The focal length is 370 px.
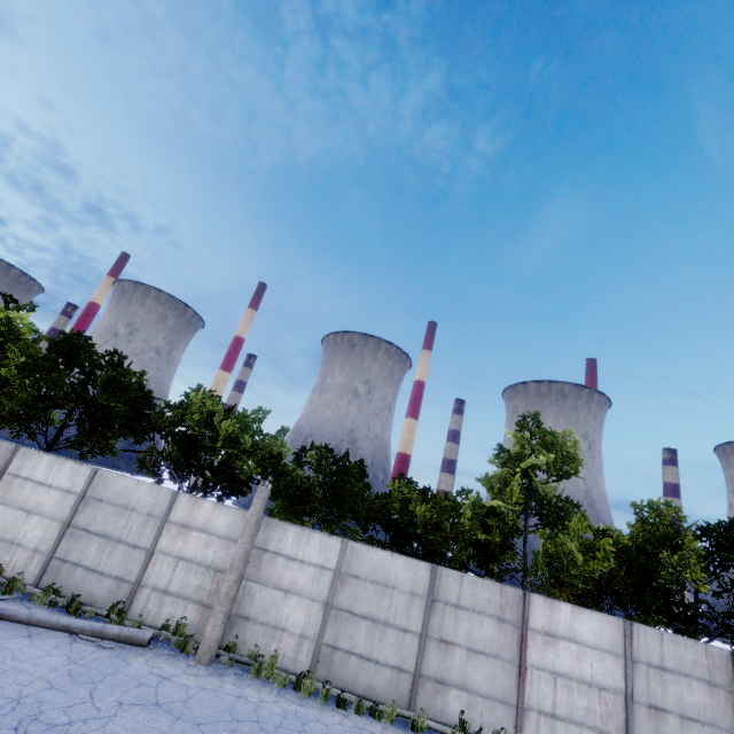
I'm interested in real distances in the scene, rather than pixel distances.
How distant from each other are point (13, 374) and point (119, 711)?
14905 mm

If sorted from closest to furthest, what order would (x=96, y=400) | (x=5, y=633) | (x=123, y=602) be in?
(x=5, y=633) < (x=123, y=602) < (x=96, y=400)

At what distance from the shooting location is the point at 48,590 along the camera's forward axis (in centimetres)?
1085

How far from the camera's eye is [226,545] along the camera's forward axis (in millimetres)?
11711

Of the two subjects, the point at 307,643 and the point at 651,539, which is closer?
the point at 307,643

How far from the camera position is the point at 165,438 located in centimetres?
1911

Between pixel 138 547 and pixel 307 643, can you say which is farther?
pixel 138 547

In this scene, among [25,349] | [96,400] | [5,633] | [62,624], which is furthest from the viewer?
[25,349]

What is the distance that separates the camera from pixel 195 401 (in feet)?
56.9

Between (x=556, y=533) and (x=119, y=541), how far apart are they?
15.3 meters

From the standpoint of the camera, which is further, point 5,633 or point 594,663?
point 594,663

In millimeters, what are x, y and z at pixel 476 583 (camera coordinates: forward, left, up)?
(11398, -3402, -6714)

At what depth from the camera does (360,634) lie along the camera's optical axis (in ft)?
35.3

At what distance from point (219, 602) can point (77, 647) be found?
3183 mm

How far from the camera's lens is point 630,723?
32.7 feet

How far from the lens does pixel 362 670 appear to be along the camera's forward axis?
411 inches

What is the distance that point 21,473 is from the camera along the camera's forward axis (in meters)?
12.6

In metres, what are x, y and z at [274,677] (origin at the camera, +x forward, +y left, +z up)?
(9.82, 2.47, -8.30)

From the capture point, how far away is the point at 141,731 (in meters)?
6.73

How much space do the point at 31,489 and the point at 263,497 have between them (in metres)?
8.22

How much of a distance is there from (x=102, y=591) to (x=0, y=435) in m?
89.3

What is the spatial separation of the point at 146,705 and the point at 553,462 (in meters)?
14.1

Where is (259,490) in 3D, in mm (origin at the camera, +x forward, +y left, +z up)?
(11281, 3296, -3790)
